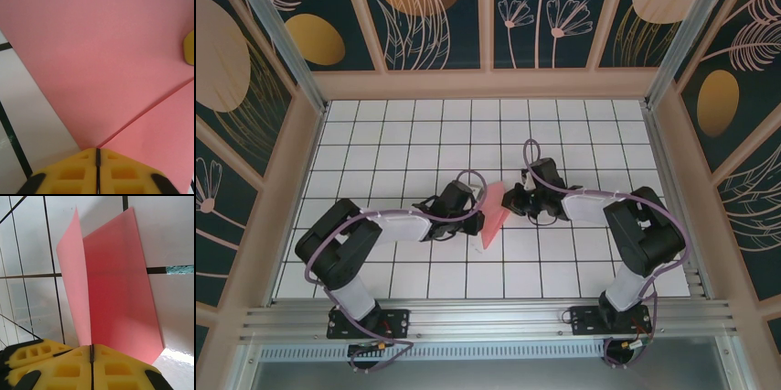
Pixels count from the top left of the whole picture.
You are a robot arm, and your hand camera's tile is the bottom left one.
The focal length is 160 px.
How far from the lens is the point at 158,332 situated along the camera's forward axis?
0.340ft

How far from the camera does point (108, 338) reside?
5.37 inches

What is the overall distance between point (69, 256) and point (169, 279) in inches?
3.76

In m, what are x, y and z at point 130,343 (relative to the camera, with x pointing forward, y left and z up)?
(0.120, -0.025, -0.038)

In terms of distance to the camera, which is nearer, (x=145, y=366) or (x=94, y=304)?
(x=145, y=366)

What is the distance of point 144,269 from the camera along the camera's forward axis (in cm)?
10.2

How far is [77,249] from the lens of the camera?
5.64 inches

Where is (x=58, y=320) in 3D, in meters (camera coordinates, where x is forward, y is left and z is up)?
(0.195, 0.048, -0.034)

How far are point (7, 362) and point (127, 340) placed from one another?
0.111 metres

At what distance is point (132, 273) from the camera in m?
0.108

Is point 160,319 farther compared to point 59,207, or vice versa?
point 59,207

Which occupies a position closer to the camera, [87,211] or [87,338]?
[87,211]

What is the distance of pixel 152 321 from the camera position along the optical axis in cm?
10.5

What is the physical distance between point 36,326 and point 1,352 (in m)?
0.098

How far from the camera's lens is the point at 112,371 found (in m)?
0.073

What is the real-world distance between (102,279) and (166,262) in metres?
0.051

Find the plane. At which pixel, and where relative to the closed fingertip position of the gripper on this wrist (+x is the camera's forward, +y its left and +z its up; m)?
[121,289], offset (0.025, -0.020, 0.038)

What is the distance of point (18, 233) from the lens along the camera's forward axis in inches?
9.15
